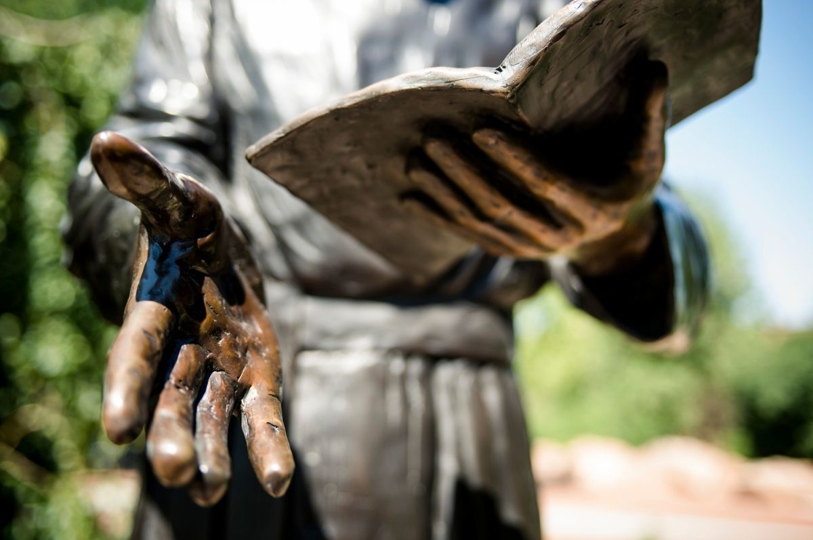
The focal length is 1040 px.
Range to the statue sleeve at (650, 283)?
112 centimeters
